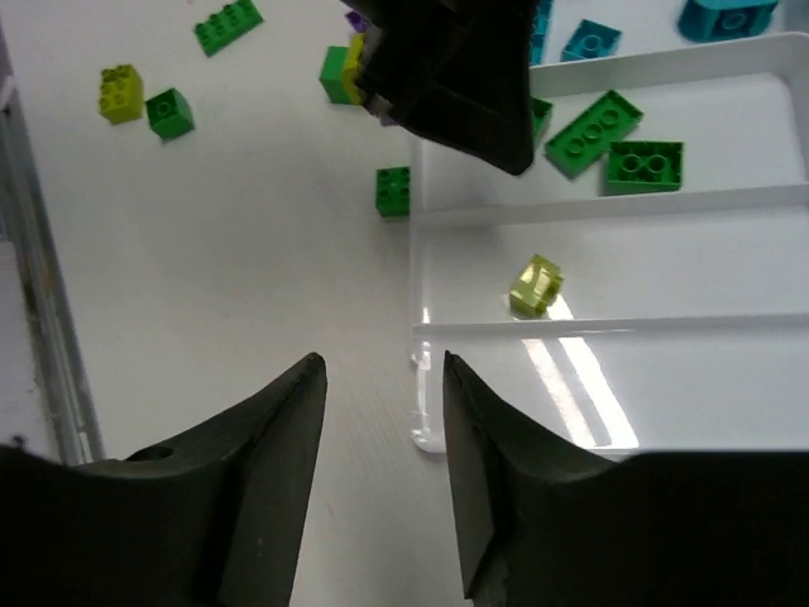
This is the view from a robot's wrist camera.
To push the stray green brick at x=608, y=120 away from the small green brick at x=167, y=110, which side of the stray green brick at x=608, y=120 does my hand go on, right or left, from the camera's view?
left
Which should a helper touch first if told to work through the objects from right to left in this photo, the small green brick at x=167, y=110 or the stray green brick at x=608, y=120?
the stray green brick
